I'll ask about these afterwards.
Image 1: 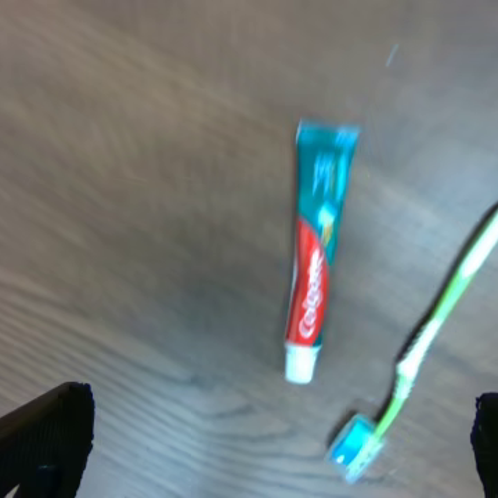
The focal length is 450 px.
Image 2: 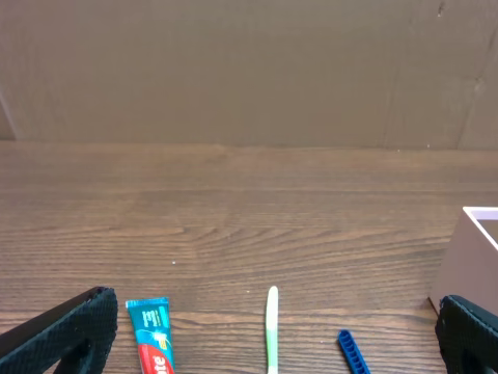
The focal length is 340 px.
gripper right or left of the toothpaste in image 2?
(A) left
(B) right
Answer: B
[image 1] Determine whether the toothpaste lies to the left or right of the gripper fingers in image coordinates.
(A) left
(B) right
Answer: B
